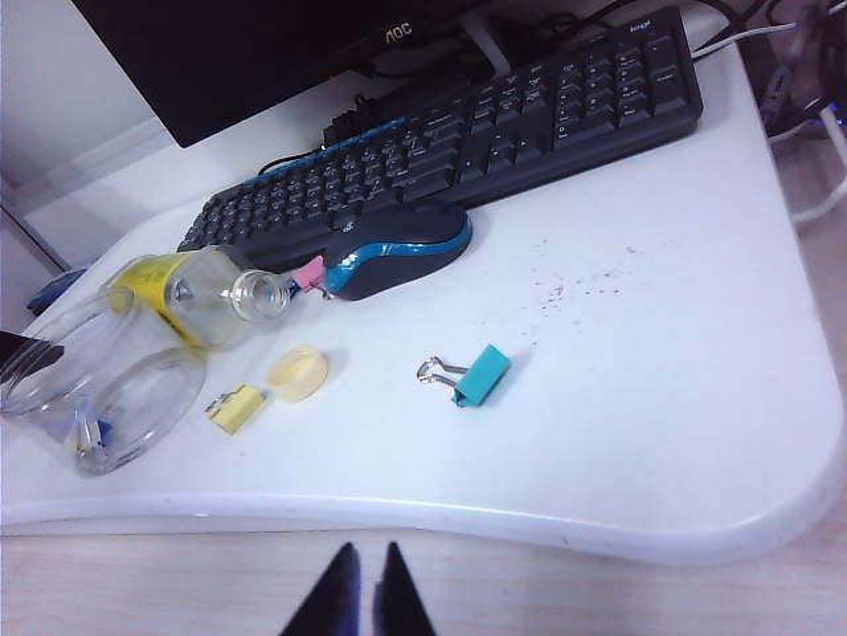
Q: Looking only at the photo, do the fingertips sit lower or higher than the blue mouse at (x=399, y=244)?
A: Lower.
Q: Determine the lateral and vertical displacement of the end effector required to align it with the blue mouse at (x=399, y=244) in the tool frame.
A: Left 1.5 cm, down 6.3 cm.
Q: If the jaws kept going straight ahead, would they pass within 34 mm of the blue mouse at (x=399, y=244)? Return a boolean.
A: False
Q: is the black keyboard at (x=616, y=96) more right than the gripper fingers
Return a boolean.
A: True
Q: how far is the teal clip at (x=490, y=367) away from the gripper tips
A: ~15.7 cm.
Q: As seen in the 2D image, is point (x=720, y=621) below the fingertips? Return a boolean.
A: True.
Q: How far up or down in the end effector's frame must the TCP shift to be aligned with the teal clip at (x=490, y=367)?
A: Down 6.6 cm.
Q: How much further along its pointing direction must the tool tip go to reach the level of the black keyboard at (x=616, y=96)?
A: ~31.6 cm.
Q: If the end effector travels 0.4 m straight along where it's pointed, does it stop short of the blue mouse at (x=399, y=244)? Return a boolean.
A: False
